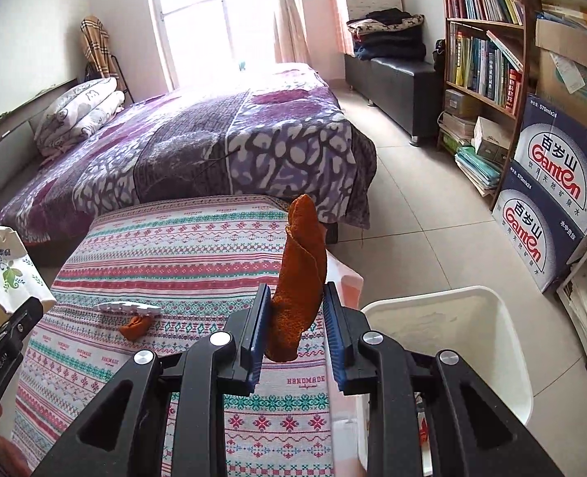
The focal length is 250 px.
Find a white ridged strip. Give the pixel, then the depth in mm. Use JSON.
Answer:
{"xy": [128, 308], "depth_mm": 303}

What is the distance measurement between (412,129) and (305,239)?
1.213 meters

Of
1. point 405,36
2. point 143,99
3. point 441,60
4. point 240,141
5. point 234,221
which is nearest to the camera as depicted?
point 234,221

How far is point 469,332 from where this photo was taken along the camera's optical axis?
0.319 m

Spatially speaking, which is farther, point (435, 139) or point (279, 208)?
point (435, 139)

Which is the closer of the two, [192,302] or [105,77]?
[192,302]

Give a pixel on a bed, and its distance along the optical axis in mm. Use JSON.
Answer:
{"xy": [199, 146], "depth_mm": 527}

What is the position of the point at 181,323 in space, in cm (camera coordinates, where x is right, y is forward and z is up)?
(-15.4, 31.0, -11.7)

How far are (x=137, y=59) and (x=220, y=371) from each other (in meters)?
3.005

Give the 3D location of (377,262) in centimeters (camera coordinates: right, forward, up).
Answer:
(23.0, 67.1, -6.8)

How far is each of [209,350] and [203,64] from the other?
2.813 metres

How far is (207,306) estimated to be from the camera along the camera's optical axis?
0.327 meters

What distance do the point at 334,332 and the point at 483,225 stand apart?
88.8 centimetres

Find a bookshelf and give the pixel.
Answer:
(483, 43)

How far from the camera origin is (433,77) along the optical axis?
0.832 m

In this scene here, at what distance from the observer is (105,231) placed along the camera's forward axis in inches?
19.09

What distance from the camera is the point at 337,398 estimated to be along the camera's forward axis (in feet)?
0.736

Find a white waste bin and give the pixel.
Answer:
(504,355)

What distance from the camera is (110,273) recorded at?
0.383 meters

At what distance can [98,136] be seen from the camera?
3.587ft

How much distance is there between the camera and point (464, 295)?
0.940ft
